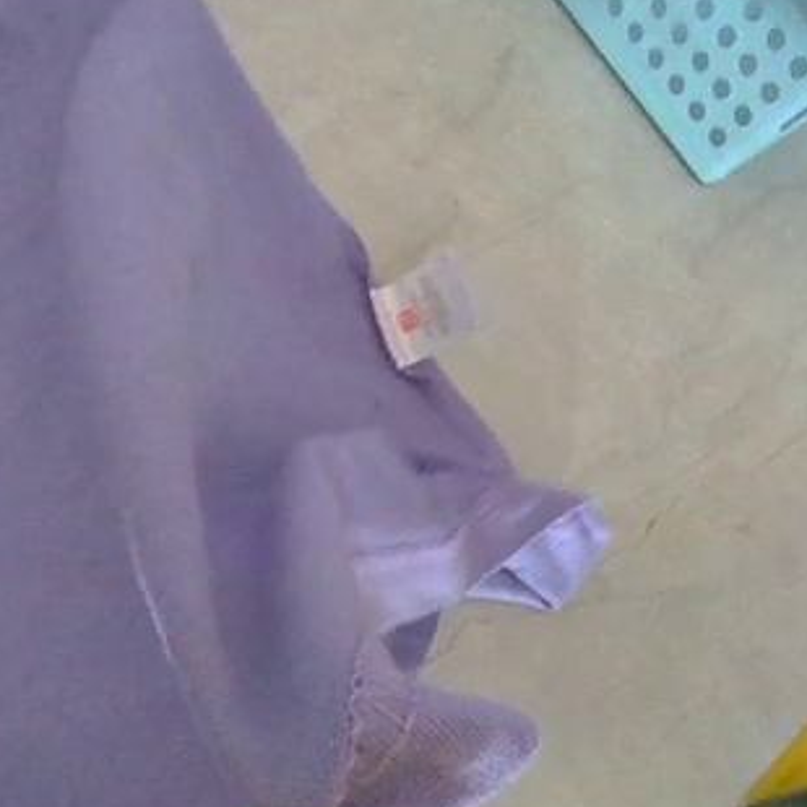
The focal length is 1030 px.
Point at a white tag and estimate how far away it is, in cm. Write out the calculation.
Position in the image: (425, 311)
Edges: (407, 275), (443, 347)
Size in the image = sqrt((443 - 407)**2 + (347 - 275)**2) = 80 px
Real size ~ 3.1 cm
Distance = focal length * real size / size in the image = 1030 * 3.1 / 80 = 39.9 cm
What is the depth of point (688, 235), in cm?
45.9
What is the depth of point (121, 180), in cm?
33.2
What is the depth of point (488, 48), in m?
0.446
